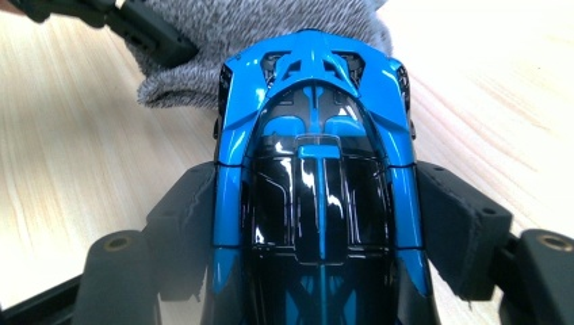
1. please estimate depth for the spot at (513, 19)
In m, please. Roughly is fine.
Close to 0.25 meters.
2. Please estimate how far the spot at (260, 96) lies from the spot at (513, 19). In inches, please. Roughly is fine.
Somewhere around 11 inches.
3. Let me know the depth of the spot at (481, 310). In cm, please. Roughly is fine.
I'd estimate 15 centimeters.
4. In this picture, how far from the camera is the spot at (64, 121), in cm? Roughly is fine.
Somewhere near 23 centimeters.
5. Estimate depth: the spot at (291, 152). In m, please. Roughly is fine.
I'd say 0.08 meters.
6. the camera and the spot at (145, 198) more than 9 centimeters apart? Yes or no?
Yes
